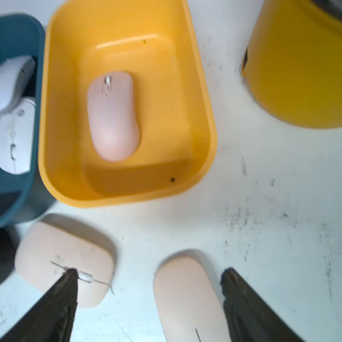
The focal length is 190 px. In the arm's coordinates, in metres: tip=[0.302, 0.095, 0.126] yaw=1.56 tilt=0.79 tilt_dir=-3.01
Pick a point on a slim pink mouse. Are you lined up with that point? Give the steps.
Slim pink mouse: at (186, 296)
Going straight down, the gripper lands at: (166, 255)
Gap right in the picture ≈ 0.019 m
Gap up in the picture ≈ -0.031 m
Picture right, in the arm's axes = (cos(yaw), sin(yaw)) = (cos(1.56), sin(1.56)) = (0.011, 1.000)
Picture up, in the arm's axes = (-sin(yaw), cos(yaw)) = (-1.000, 0.011)
Move = gap right · picture right + gap up · picture up = 0.019 · (0.011, 1.000) + (-0.031) · (-1.000, 0.011) = (0.031, 0.019) m
Target = tip + move = (0.302, 0.095) + (0.031, 0.019) = (0.333, 0.114) m
Distance to move = √(0.031² + 0.019²) = 0.036 m
Lined up (within 0.02 m)? 0.036 ≥ 0.02, so no
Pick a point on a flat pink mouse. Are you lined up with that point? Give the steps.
Flat pink mouse: at (64, 254)
Going straight down, the gripper lands at: (166, 255)
Gap right in the picture ≈ -0.101 m
Gap up in the picture ≈ 0.001 m
Picture right, in the arm's axes = (cos(yaw), sin(yaw)) = (cos(1.56), sin(1.56)) = (0.011, 1.000)
Picture up, in the arm's axes = (-sin(yaw), cos(yaw)) = (-1.000, 0.011)
Move = gap right · picture right + gap up · picture up = -0.101 · (0.011, 1.000) + 0.001 · (-1.000, 0.011) = (-0.002, -0.101) m
Target = tip + move = (0.302, 0.095) + (-0.002, -0.101) = (0.300, -0.006) m
Distance to move = √((-0.002)² + (-0.101)²) = 0.101 m
Lined up (within 0.02 m)? 0.101 ≥ 0.02, so no
